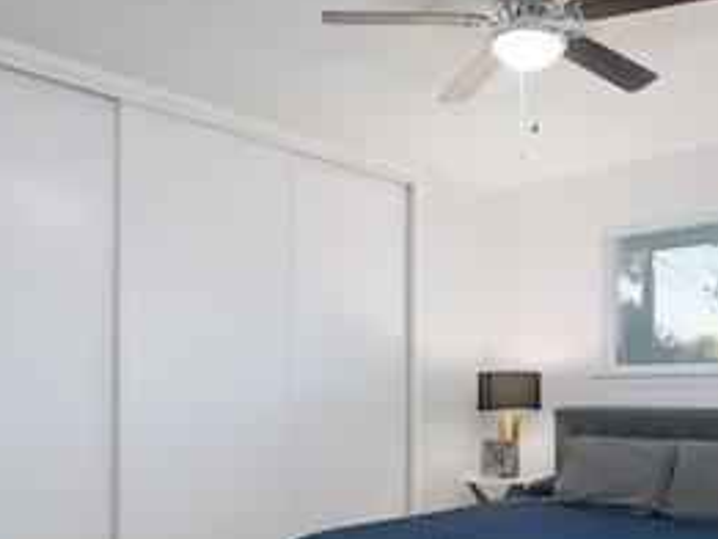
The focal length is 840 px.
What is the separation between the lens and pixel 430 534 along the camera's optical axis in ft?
10.3

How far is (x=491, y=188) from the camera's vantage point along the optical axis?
5.64m

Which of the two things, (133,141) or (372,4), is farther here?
(133,141)

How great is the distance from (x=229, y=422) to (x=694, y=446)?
2.26 metres

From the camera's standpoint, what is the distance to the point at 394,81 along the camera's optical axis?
12.6 ft

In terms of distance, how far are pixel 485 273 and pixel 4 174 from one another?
2.95 metres

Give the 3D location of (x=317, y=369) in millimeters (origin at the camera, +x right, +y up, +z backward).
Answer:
(-207, -558, -4660)

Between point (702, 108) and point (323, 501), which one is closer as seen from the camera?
point (702, 108)

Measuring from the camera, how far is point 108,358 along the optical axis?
3940mm

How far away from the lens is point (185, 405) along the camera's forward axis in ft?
13.5

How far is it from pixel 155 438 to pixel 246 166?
143cm

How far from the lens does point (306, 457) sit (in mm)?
4553

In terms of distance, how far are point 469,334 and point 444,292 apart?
0.34m

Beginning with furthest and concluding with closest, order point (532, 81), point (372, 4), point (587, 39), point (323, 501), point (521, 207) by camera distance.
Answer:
point (521, 207)
point (323, 501)
point (532, 81)
point (372, 4)
point (587, 39)

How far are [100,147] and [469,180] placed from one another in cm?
233

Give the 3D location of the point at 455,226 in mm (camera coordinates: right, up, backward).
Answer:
(637, 265, -5460)

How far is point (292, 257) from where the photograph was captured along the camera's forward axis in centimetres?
462

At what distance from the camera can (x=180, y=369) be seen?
412 cm

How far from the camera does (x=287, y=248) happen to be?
15.1 ft

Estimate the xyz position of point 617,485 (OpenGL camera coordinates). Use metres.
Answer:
(1.21, -1.01, -3.73)

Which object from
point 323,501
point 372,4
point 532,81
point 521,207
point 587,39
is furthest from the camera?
point 521,207

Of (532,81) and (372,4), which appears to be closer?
(372,4)

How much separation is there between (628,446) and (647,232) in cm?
142
